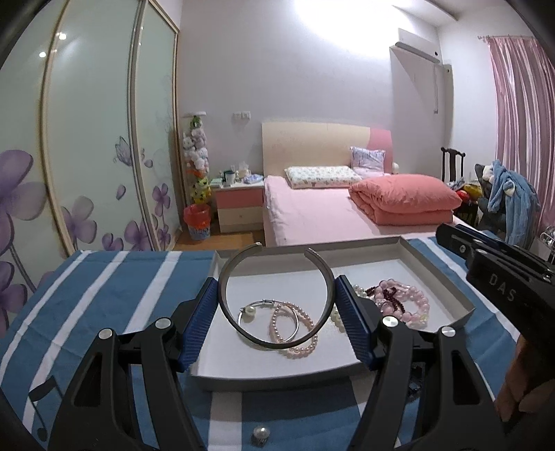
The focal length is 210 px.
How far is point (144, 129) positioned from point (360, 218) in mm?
1622

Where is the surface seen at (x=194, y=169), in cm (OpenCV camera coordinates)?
(-78.1, -53.5, 188.6)

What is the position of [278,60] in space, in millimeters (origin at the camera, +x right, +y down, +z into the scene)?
(18, -1669, 1693)

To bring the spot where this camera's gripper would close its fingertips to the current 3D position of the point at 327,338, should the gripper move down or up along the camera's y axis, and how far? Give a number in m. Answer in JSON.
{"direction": "down", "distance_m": 0.087}

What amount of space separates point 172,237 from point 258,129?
52.16 inches

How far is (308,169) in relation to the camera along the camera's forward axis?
1.942 m

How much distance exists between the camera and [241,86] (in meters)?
1.781

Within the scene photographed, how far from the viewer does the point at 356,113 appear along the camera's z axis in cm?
198.6

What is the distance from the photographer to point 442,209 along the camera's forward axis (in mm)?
1065

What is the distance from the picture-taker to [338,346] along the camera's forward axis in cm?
19.2

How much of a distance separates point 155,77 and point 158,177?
0.886 metres

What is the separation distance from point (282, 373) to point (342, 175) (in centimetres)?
185.3

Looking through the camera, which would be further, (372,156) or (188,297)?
(372,156)

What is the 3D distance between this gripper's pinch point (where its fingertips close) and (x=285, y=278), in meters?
0.178

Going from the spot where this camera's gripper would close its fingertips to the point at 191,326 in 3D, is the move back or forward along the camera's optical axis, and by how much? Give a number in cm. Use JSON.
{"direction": "back", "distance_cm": 5.8}

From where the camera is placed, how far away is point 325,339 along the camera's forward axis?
7.98 inches

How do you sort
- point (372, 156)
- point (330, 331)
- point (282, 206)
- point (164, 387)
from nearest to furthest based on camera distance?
point (164, 387), point (330, 331), point (282, 206), point (372, 156)

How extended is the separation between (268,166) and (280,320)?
77.10 inches

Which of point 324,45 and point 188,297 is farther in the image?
point 324,45

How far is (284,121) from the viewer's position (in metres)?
1.939

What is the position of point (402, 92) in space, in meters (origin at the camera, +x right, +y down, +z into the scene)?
(1.528, -1.607, 1.891)

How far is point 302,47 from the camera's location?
1640mm

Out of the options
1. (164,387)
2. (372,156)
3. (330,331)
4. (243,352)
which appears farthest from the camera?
(372,156)

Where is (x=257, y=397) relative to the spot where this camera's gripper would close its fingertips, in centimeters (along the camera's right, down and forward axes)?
(-1.7, 11.8, 1.3)

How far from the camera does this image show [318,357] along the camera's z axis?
0.182m

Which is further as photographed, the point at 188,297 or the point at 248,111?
the point at 248,111

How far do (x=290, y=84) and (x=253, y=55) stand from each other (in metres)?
0.500
